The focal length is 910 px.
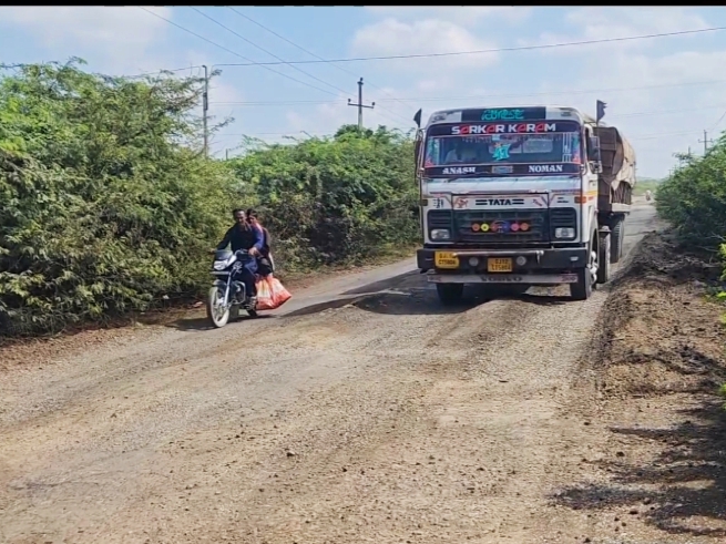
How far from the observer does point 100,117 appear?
12080mm

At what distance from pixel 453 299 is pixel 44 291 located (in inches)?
218

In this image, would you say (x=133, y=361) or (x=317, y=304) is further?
(x=317, y=304)

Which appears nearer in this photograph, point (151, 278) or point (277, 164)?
point (151, 278)

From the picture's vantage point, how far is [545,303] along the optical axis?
490 inches

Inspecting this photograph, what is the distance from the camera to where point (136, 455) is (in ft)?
20.1

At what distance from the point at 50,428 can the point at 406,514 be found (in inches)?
134

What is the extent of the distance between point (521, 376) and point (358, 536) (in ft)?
12.7

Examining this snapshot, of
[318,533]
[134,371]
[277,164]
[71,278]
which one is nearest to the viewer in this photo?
[318,533]

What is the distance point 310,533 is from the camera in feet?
15.1

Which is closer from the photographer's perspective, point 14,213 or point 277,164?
point 14,213

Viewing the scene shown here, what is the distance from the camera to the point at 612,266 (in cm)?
1799

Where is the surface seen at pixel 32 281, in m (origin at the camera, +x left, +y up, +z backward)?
(3.61, -0.11, -10.20)

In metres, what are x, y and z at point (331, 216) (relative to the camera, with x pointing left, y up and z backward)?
(0.72, 1.30, -21.49)

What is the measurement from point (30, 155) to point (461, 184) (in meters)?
5.34

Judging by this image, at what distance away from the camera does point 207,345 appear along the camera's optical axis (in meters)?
10.2

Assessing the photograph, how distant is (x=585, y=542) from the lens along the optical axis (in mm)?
4293

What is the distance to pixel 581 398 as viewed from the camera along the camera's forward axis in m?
7.20

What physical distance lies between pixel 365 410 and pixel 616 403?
1.95 meters

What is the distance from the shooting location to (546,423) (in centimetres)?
647

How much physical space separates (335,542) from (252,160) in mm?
17422

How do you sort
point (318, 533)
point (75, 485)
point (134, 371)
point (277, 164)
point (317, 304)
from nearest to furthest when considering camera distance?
point (318, 533) → point (75, 485) → point (134, 371) → point (317, 304) → point (277, 164)

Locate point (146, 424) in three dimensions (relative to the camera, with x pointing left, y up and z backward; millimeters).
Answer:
(1611, -1143, -6911)
